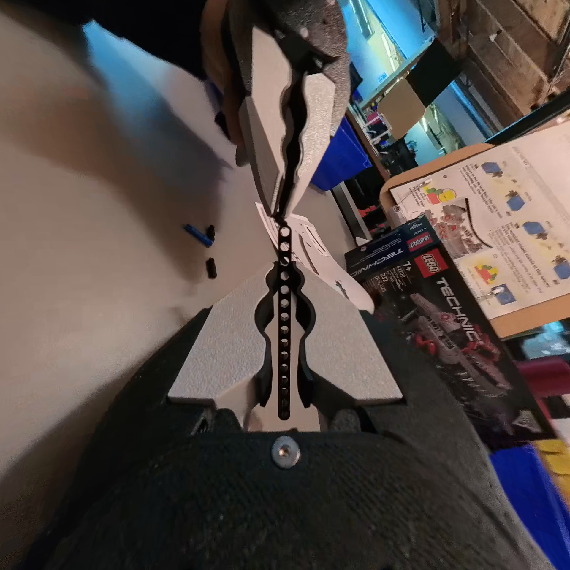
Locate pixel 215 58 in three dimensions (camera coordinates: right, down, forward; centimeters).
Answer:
(-5.2, -16.9, 17.8)

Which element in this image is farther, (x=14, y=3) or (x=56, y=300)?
(x=14, y=3)

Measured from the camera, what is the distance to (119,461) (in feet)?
0.17

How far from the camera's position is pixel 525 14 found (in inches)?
154.44

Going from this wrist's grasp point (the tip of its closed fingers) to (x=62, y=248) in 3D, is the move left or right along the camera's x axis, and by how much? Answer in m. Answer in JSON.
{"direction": "left", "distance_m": 0.113}

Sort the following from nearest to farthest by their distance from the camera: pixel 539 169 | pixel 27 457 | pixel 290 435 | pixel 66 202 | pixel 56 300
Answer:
pixel 290 435 < pixel 27 457 < pixel 56 300 < pixel 66 202 < pixel 539 169

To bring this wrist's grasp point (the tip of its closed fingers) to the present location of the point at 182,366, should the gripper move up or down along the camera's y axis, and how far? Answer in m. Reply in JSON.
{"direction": "down", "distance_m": 0.039}

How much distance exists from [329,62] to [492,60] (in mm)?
7619

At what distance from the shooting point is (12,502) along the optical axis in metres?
0.08

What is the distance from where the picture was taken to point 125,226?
15.0cm

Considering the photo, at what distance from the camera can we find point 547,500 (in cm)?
28.4

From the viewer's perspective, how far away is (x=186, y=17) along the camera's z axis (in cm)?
17.9

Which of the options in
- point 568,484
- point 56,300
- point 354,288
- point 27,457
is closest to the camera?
point 27,457

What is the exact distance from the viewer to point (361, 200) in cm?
235.6

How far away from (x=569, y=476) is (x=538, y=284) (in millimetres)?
1660

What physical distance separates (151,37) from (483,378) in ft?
1.60

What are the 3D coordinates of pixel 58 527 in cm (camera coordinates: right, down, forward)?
(-4.1, 4.3, 4.3)

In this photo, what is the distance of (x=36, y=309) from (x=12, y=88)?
13.4 centimetres

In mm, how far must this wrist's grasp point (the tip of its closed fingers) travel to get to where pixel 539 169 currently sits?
563

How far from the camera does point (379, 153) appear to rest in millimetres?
2017

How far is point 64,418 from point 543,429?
0.45m

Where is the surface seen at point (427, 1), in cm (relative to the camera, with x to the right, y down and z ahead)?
(287.1, -570.3, 480.2)

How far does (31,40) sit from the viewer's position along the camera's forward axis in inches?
6.21

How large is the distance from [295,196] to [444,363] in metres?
0.32

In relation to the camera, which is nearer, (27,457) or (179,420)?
(179,420)

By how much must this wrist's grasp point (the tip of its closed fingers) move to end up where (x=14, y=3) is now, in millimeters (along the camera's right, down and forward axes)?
(-180, -173, 7)

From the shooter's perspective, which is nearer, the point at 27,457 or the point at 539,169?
the point at 27,457
